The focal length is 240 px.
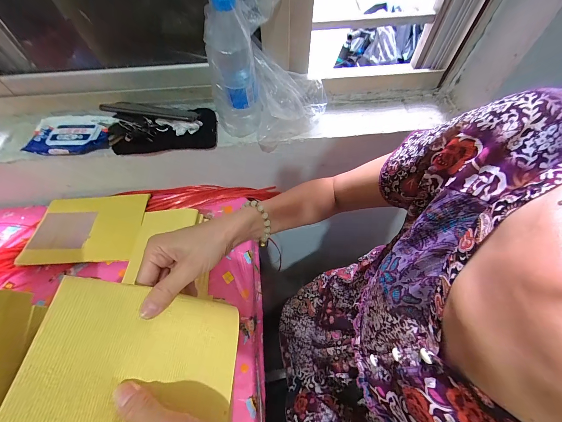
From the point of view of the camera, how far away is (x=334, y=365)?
0.45 meters

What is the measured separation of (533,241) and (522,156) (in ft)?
0.23

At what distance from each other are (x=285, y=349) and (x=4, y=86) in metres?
0.82

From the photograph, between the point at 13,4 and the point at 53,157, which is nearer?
the point at 53,157

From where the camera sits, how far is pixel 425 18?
1.679 ft

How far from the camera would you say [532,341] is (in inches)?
5.56

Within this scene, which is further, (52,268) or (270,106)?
(52,268)

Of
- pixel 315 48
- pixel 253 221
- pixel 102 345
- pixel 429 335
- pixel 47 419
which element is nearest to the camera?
pixel 47 419

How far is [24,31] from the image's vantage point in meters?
0.78

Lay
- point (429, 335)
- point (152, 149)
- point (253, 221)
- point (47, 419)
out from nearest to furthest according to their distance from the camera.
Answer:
point (47, 419)
point (429, 335)
point (253, 221)
point (152, 149)

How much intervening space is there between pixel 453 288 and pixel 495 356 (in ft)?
0.16

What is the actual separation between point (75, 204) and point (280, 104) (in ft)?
1.73

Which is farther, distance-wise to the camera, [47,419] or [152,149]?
[152,149]

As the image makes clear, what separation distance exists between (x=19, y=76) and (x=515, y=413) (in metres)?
0.83

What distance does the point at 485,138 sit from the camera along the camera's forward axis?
0.668 feet

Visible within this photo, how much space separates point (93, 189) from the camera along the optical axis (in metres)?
0.58

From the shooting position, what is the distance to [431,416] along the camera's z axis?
20.9 centimetres

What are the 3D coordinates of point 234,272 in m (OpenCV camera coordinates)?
(-0.094, 0.125, 0.483)

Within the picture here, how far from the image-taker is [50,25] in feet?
2.55

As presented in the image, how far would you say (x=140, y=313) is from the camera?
0.727ft

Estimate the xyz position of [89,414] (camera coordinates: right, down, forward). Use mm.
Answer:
(-144, 152, 178)

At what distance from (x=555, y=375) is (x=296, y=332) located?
490 millimetres

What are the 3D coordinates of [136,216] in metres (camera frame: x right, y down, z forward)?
(-0.318, 0.012, 0.523)
